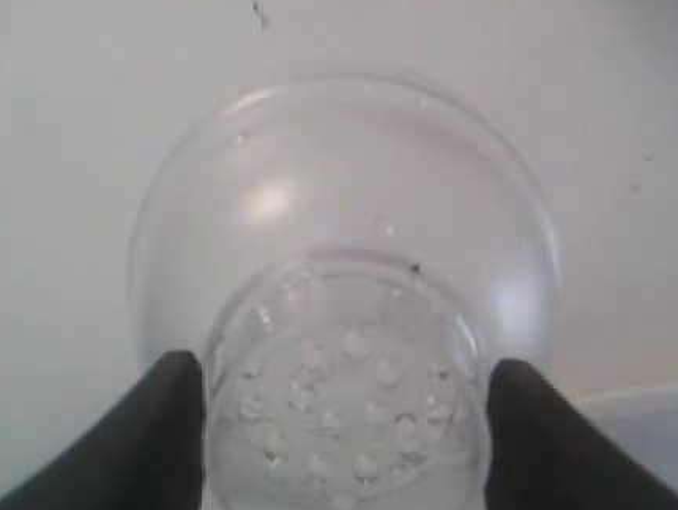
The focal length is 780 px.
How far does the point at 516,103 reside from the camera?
23.2 cm

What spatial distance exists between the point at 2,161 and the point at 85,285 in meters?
0.045

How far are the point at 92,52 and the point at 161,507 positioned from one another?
16.8 cm

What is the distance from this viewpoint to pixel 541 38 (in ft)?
0.749

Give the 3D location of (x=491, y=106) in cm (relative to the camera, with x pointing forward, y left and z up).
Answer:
(23.2, -4.6, 4.5)

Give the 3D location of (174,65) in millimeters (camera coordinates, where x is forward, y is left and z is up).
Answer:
(230, 49, 56)

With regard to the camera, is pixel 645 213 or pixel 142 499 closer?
pixel 142 499

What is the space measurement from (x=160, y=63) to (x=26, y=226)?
0.065 m

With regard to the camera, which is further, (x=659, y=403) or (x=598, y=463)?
(x=659, y=403)

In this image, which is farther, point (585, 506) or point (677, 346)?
point (677, 346)

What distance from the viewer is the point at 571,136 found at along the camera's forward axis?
0.234 metres

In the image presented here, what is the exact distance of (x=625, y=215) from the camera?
0.238 metres

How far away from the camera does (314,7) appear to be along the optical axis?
0.226 meters

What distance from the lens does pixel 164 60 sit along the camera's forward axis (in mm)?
230

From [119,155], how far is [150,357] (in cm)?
6.3

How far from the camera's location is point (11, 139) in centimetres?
23.4

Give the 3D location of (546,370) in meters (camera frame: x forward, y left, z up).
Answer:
(0.247, -0.065, -0.036)

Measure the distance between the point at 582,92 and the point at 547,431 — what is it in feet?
0.527

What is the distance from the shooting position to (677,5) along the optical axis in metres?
0.226

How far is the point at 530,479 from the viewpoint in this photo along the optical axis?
0.097 metres

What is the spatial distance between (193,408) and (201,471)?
1.5cm
